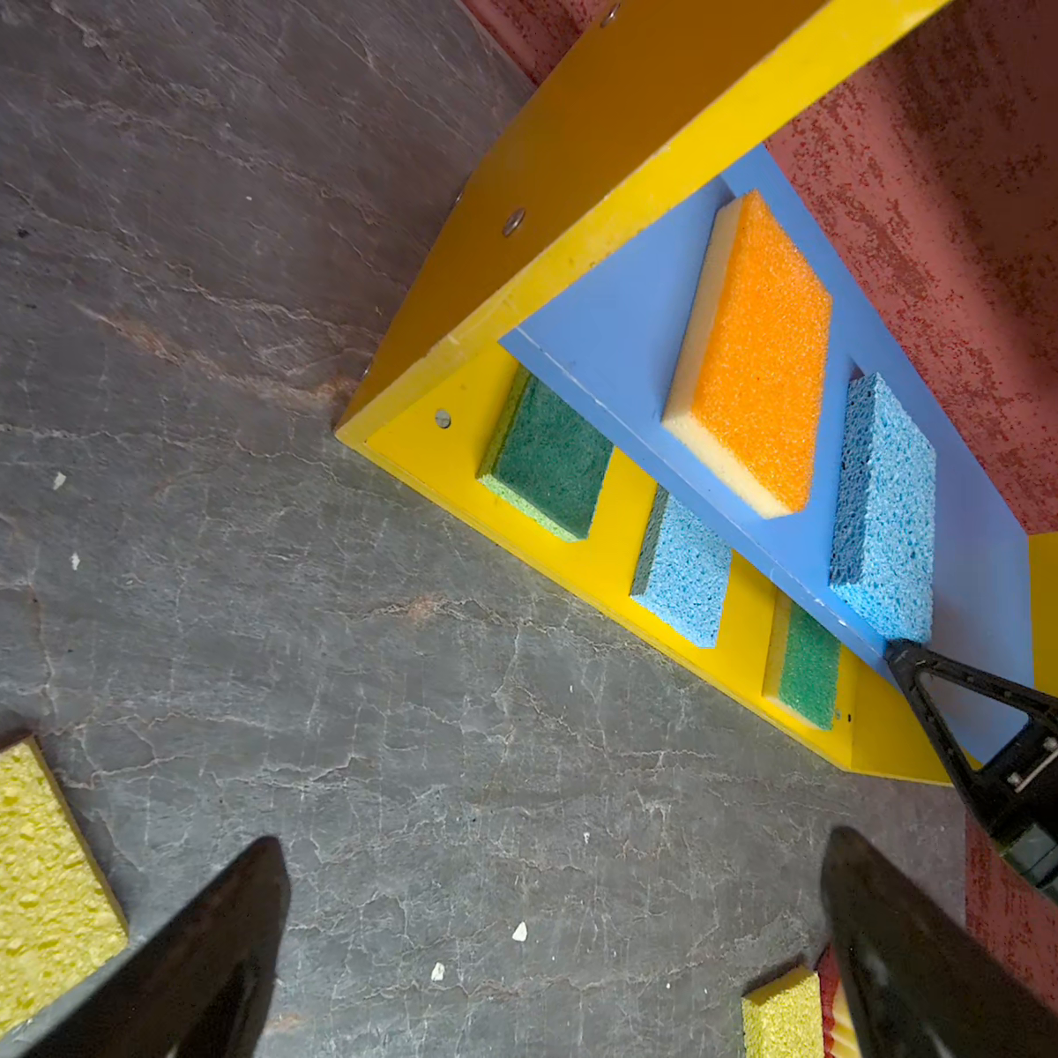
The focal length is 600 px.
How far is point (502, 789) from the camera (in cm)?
32.1
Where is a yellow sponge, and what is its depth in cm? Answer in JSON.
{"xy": [782, 1008], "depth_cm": 41.4}
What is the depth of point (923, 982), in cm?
6.9
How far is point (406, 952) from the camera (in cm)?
27.6
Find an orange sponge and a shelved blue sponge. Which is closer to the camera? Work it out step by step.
Orange sponge: at (741, 413), depth: about 22.7 cm
Shelved blue sponge: at (888, 487), depth: about 30.9 cm
Depths: 22.7 < 30.9
Closer: orange sponge
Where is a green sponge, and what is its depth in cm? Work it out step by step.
Pixel: (547, 457)
Edges: (498, 423), (599, 493)
Span in pixels = sqrt((599 - 498)^2 + (493 - 423)^2) = 123 px
True span: about 7.2 cm
Depth = focal length * true span / span in pixels = 600 * 7.2 / 123 = 35.1 cm
